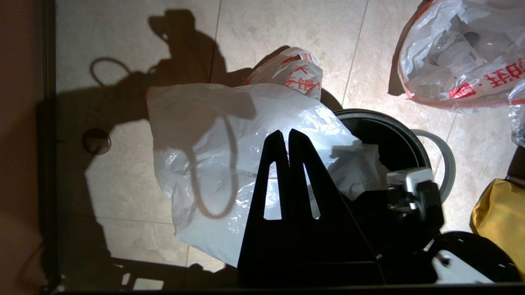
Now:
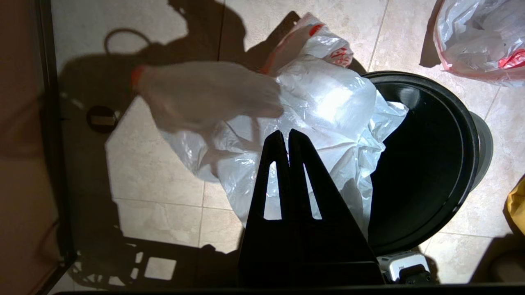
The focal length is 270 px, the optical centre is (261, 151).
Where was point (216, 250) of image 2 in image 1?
[204, 269]
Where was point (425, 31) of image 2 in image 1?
[391, 65]
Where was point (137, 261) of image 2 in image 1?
[123, 283]
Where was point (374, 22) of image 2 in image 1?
[347, 56]
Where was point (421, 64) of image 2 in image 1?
[389, 92]
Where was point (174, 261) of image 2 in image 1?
[161, 282]
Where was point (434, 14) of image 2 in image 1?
[397, 51]
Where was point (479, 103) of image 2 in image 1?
[440, 127]
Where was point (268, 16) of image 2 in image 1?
[255, 50]
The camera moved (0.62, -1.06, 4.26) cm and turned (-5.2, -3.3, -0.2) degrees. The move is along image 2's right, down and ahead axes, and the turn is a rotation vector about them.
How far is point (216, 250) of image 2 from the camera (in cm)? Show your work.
Match in image 1: (204, 269)
Lens distortion: small
Without the rotation = (204, 269) rotated by (5.2, 3.3, 0.2) degrees = (221, 240)
Parallax in y = 240 - 250 = -10 px
Pixels from centre = 240 - 151 = 89 px
Depth = (focal length × move down - pixels from centre × move ahead) / parallax = (270 × (-1.06) - 89 × 4.26) / (-10) = (-286.2 - 379.14) / (-10) = -665.34 / (-10) = 66.5 cm
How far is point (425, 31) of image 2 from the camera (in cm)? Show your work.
Match in image 1: (391, 65)
Lens distortion: small
Without the rotation = (391, 65) rotated by (5.2, 3.3, 0.2) degrees = (416, 34)
Parallax in x = 416 - 425 = -9 px, too small to triangulate
Depth by eye ≈ 51.6 cm
